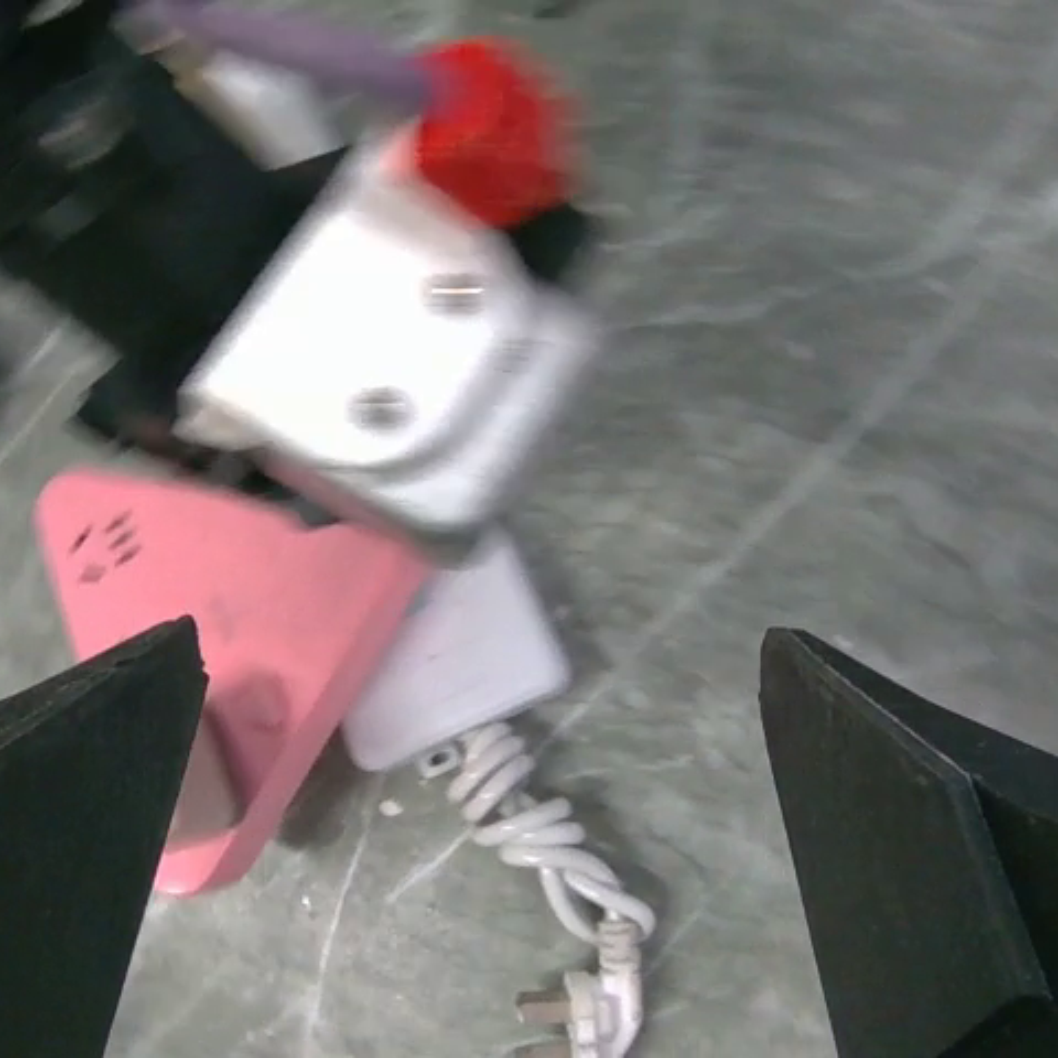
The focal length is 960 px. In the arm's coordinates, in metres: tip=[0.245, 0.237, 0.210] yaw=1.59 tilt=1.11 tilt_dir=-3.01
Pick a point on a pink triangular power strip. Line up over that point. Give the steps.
Pink triangular power strip: pixel (162, 549)
Spot straight below the gripper: (628, 704)
Error right in the image ~ -0.148 m
Error up in the image ~ 0.049 m
Image right, in the arm's axes = (cos(yaw), sin(yaw)) = (cos(1.59), sin(1.59)) = (-0.019, 1.000)
Image up, in the arm's axes = (-sin(yaw), cos(yaw)) = (-1.000, -0.019)
Move = error right * image right + error up * image up = -0.148 * (-0.019, 1.000) + 0.049 * (-1.000, -0.019) = (-0.046, -0.149) m
Target = tip + move = (0.245, 0.237) + (-0.046, -0.149) = (0.199, 0.088) m
Distance to move = sqrt((-0.046)**2 + (-0.149)**2) = 0.156 m
Already lined up (within 0.02 m)? 0.156 >= 0.02, so no
